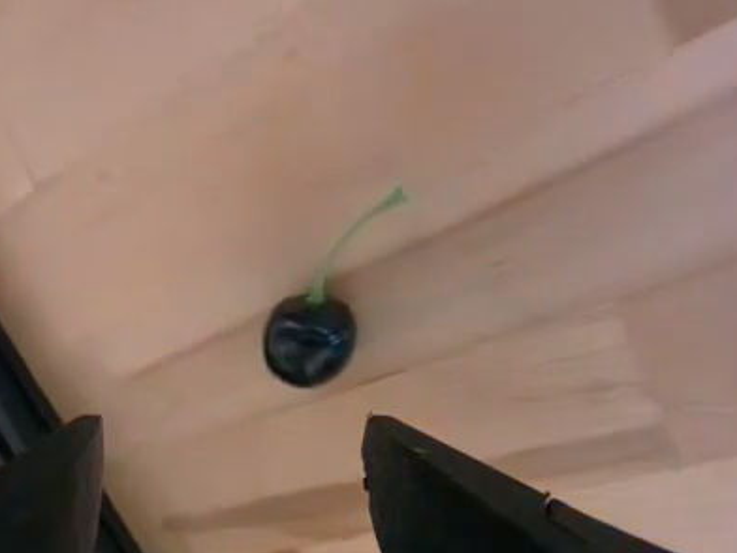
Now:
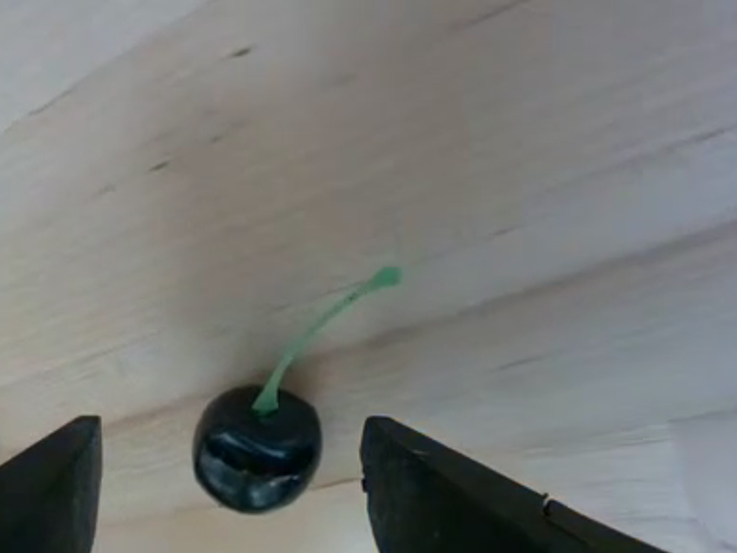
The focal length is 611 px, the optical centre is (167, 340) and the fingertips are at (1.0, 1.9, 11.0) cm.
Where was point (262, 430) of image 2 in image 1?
[313, 315]
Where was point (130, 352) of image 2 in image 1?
[211, 284]
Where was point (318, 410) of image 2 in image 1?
[354, 314]
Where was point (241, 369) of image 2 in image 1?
[293, 286]
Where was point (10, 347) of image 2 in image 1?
[122, 288]
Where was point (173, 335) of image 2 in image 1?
[242, 267]
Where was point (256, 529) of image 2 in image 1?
[311, 429]
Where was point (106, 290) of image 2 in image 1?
[193, 235]
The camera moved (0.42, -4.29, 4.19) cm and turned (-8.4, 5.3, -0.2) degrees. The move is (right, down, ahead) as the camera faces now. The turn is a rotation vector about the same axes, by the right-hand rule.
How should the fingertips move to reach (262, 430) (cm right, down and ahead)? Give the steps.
Match in image 1: (313, 315)
Lens distortion: small
Without the rotation = (313, 315) rotated by (8.4, -5.3, 0.2) degrees = (256, 226)
Parallax in y = 226 - 430 = -204 px
Pixels from centre = 226 - 340 = -114 px
Depth = (focal length * move down - pixels from centre * move ahead) / parallax = (611 * (-4.29) - (-114) * 4.19) / (-204) = (-2621.19 - (-477.66)) / (-204) = -2143.53 / (-204) = 10.5 cm
Right of the camera = (x - centre x) * depth / focal length = (262 - 167) * 10.5 / 611 = 1.6 cm
Down from the camera = (y - centre y) * depth / focal length = (430 - 340) * 10.5 / 611 = 1.5 cm
Offset = (right, down, depth) - fingertips = (1.6, 1.5, 10.5) - (1.0, 1.9, 11.0) = (0.6, -0.4, -0.5) cm
Between the fingers? yes
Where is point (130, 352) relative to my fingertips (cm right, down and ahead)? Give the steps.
Match in image 1: (211, 284)
Lens distortion: small
Without the rotation = (211, 284) rotated by (8.4, -5.3, 0.2) degrees = (155, 192)
Parallax in y = 192 - 352 = -160 px
Pixels from centre = 192 - 340 = -148 px
Depth = (focal length * move down - pixels from centre * move ahead) / parallax = (611 * (-4.29) - (-148) * 4.19) / (-160) = (-2621.19 - (-620.12)) / (-160) = -2001.07 / (-160) = 12.5 cm
Right of the camera = (x - centre x) * depth / focal length = (130 - 167) * 12.5 / 611 = -0.8 cm
Down from the camera = (y - centre y) * depth / focal length = (352 - 340) * 12.5 / 611 = 0.2 cm
Offset = (right, down, depth) - fingertips = (-0.8, 0.2, 12.5) - (1.0, 1.9, 11.0) = (-1.8, -1.7, 1.5) cm
Between the fingers? no
